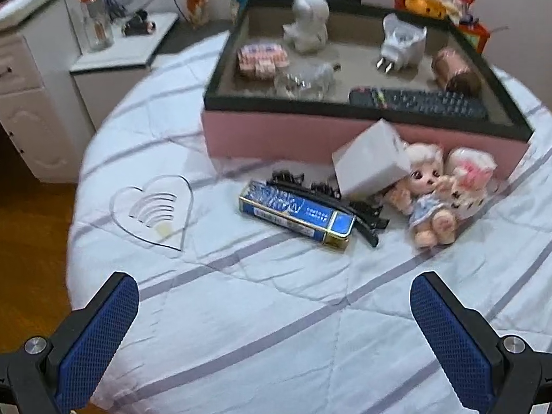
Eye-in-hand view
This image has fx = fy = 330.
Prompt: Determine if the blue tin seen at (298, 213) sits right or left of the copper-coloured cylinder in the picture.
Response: Left.

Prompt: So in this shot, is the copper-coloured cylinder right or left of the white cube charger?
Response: Right.

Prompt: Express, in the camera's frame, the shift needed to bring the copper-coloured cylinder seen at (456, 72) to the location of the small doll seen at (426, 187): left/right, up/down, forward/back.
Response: 3.6in to the left, then 4.8in down, then 3.5in back.

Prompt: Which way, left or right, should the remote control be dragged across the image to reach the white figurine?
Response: Left.

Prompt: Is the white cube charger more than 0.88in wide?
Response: Yes.

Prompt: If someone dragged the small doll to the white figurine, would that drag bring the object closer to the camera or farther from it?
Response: Farther.

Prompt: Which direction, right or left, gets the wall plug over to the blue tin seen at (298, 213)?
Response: Left.

